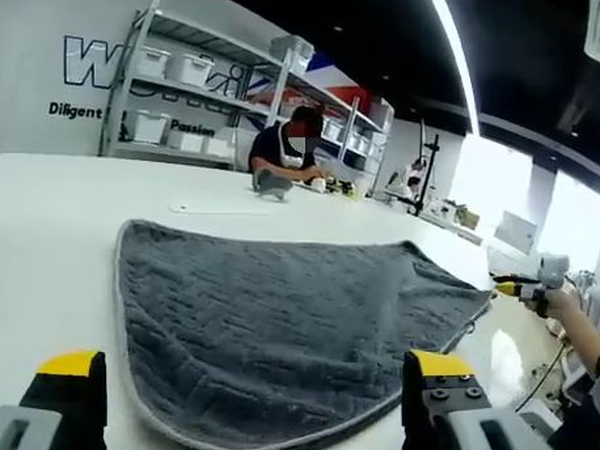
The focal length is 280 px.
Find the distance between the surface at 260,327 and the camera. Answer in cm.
Approx. 23.7 cm.
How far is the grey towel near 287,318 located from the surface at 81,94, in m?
Approx. 2.619 m.
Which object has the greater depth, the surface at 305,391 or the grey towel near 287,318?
The grey towel near 287,318.
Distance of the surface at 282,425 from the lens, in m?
Approx. 0.138 m.
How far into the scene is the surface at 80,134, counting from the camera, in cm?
Approx. 177.4 cm.
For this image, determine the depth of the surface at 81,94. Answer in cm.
Approx. 163.8 cm.
